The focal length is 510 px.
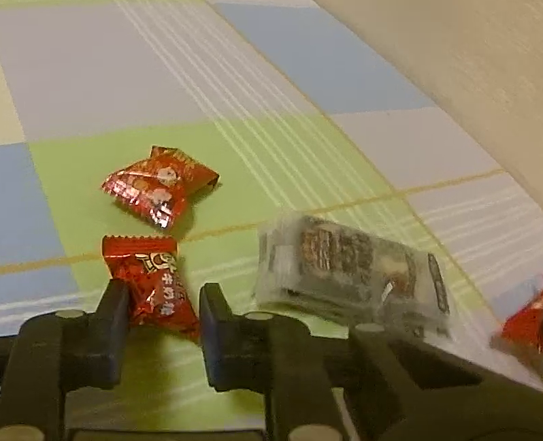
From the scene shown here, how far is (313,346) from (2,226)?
0.460ft

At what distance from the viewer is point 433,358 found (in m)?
0.090

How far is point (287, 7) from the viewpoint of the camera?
0.415 m

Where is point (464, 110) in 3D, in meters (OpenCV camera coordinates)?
(0.149, -0.078, 0.361)

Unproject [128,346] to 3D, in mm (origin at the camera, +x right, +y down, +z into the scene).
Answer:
(-46, 43, 162)

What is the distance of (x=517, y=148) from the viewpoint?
0.331m

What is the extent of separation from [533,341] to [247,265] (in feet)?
0.422

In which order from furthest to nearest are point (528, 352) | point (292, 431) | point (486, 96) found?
point (486, 96)
point (528, 352)
point (292, 431)

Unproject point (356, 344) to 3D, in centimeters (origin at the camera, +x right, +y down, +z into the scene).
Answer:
(1.8, 2.5, 9.9)

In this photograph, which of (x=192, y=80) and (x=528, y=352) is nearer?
(x=528, y=352)

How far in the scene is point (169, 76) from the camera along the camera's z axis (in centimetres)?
28.5

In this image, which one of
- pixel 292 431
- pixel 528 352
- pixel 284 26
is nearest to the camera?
pixel 292 431

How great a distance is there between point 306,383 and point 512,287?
0.211 m

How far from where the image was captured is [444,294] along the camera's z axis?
20.1 centimetres

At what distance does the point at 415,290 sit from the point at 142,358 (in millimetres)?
107

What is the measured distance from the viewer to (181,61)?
300mm

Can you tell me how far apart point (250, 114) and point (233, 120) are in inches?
0.54

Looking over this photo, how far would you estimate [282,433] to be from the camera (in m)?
0.067

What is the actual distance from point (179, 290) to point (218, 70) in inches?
7.37

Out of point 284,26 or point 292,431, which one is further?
point 284,26

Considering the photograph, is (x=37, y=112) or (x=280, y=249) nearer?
(x=280, y=249)

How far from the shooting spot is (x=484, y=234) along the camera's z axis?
27.5cm

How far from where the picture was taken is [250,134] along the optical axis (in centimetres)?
26.9
